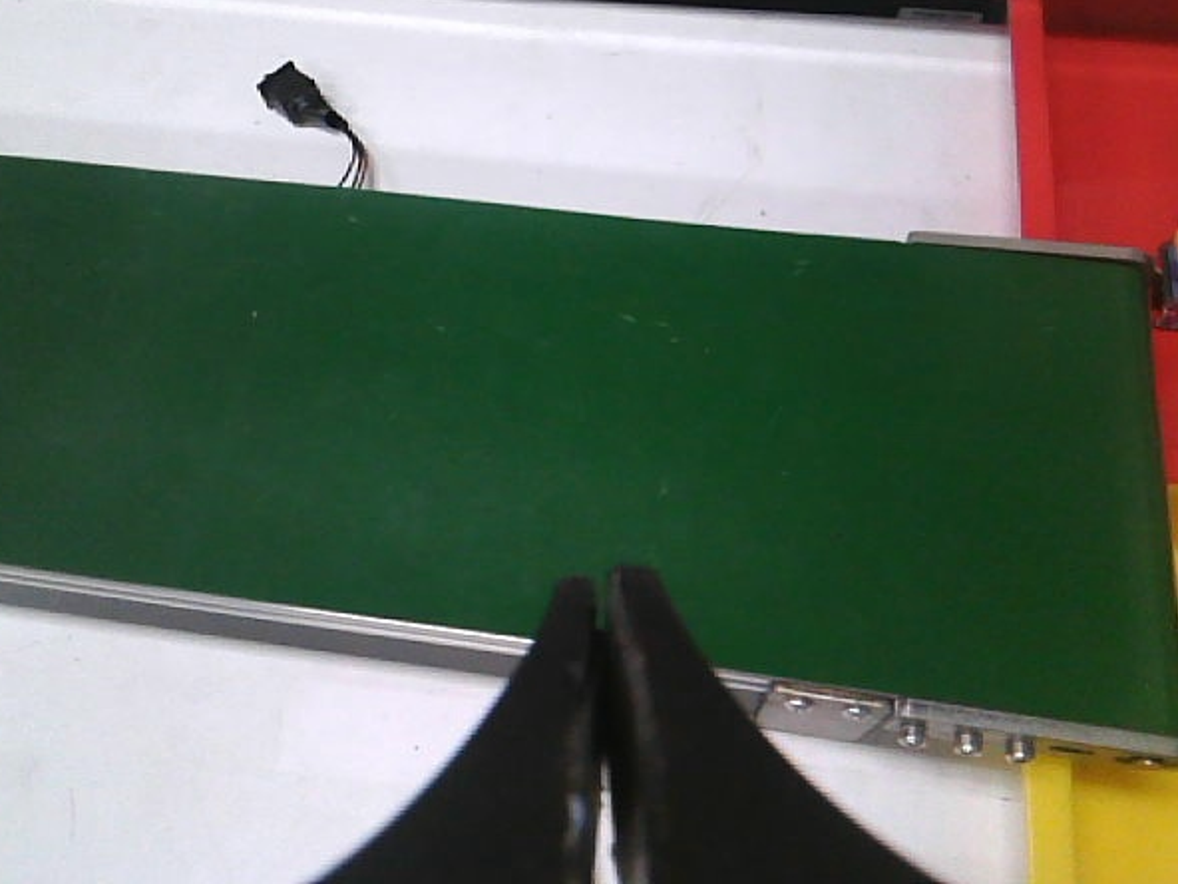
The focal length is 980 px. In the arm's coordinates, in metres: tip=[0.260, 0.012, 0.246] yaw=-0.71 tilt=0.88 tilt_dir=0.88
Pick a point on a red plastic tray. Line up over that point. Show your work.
Red plastic tray: at (1127, 38)
Where the gripper would land: (645, 814)
Gap right in the image ≈ 0.231 m
Gap up in the image ≈ 0.325 m
Image right, in the arm's axes = (cos(yaw), sin(yaw)) = (cos(-0.71), sin(-0.71)) = (0.758, -0.652)
Image up, in the arm's axes = (-sin(yaw), cos(yaw)) = (0.652, 0.758)
Move = gap right · image right + gap up · image up = 0.231 · (0.758, -0.652) + 0.325 · (0.652, 0.758) = (0.387, 0.096) m
New position = tip + move = (0.260, 0.012) + (0.387, 0.096) = (0.647, 0.108) m
Length of the move = √(0.387² + 0.096²) = 0.399 m
Already lined up (within 0.02 m)? 0.399 ≥ 0.02, so no
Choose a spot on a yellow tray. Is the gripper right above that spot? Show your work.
Yellow tray: at (1105, 825)
Where the gripper would land: (645, 814)
Gap right in the image ≈ 0.145 m
Gap up in the image ≈ 0.002 m
Image right, in the arm's axes = (cos(yaw), sin(yaw)) = (cos(-0.71), sin(-0.71)) = (0.758, -0.652)
Image up, in the arm's axes = (-sin(yaw), cos(yaw)) = (0.652, 0.758)
Move = gap right · image right + gap up · image up = 0.145 · (0.758, -0.652) + 0.002 · (0.652, 0.758) = (0.111, -0.093) m
New position = tip + move = (0.260, 0.012) + (0.111, -0.093) = (0.371, -0.081) m
Length of the move = √(0.111² + (-0.093)²) = 0.145 m
Lined up (within 0.02 m)? 0.145 ≥ 0.02, so no
